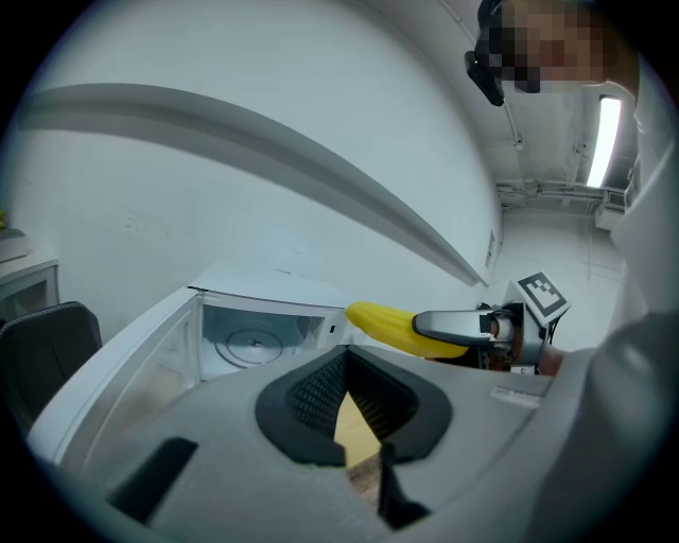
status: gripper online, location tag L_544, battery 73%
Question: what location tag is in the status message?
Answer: the location tag is L_544.

Question: What's the camera's distance to the spot at pixel (377, 223)? In centimetres, please.
Answer: 89.4

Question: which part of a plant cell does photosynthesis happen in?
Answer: it happens in the chloroplasts.

Question: Given 95 cm, is the spot at pixel (379, 176) nearer the camera than that? Answer yes or no.
Answer: Yes

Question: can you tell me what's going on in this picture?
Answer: a fisheye view past a grey and black gripper shows an open white microwave and a long yellow object by a second gripper, in a white-walled room.

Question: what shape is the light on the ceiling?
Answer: it's a long, narrow strip.

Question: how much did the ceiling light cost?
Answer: can't tell from a photo

